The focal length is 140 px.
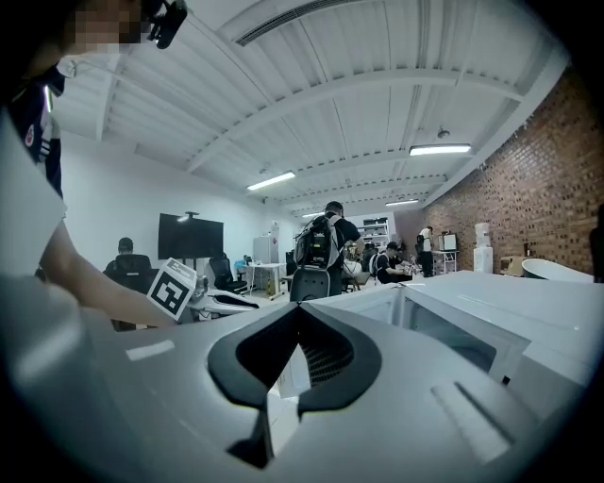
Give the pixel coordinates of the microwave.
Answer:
(491, 322)

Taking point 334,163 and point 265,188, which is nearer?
point 334,163

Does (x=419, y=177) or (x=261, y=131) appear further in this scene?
(x=419, y=177)

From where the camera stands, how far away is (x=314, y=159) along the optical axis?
8.969ft

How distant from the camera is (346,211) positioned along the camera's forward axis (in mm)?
4236

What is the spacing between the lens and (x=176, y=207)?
218.1cm

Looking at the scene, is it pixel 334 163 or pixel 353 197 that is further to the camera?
pixel 353 197

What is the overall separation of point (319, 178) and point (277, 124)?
1.850 meters

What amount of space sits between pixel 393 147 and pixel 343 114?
1.293 m

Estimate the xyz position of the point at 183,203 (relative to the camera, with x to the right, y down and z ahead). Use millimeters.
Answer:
(-2382, -713, 2319)

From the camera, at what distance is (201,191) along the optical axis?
2668mm

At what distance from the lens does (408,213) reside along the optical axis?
3909 mm

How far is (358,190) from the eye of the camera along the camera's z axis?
3813 mm

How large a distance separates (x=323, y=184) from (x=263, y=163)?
1714 millimetres

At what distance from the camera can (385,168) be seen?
291.3 cm

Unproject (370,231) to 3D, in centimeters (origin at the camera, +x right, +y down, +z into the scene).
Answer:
(197.1, -21.7, 395.7)

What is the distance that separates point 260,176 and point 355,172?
230.3cm

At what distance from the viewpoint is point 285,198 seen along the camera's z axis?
14.891 feet
